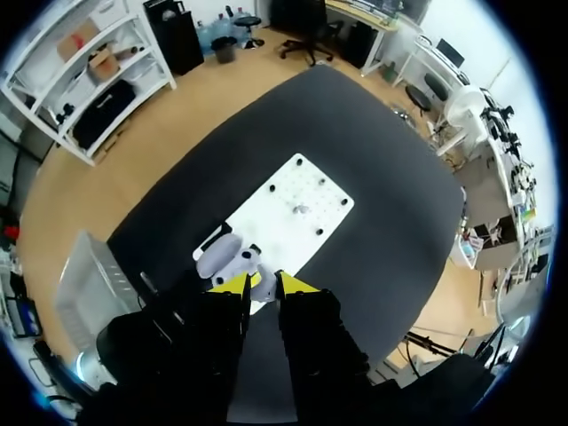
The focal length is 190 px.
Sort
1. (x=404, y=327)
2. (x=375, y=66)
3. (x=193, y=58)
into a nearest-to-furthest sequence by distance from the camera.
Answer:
(x=404, y=327) → (x=193, y=58) → (x=375, y=66)

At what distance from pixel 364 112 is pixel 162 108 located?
1.697 meters

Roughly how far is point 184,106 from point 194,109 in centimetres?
13.9

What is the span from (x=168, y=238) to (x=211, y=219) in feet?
0.336

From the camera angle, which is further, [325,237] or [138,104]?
[138,104]

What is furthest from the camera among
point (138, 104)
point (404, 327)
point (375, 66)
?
point (375, 66)

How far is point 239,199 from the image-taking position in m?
0.359

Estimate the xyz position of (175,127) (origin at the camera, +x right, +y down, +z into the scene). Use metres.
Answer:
(-0.790, -0.656, 1.295)

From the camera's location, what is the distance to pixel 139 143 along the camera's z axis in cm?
125.9

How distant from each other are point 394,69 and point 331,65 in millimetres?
894

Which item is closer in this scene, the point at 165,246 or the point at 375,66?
the point at 165,246

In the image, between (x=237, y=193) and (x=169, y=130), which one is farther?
(x=169, y=130)

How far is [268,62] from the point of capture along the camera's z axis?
59.45 inches

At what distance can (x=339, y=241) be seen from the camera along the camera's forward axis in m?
0.339

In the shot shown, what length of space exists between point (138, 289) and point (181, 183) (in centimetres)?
25.7

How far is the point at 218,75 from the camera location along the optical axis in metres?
1.451

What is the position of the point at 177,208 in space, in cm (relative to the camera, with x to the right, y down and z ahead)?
(-19.2, 0.2, 35.2)

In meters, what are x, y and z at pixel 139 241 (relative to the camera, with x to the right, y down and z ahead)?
(-0.287, 0.075, 0.331)

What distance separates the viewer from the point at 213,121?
1.308 m

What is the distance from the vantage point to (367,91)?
17.93 inches

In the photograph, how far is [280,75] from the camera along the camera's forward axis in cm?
145.2

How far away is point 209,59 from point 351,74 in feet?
5.219

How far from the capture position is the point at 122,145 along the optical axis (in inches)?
49.48
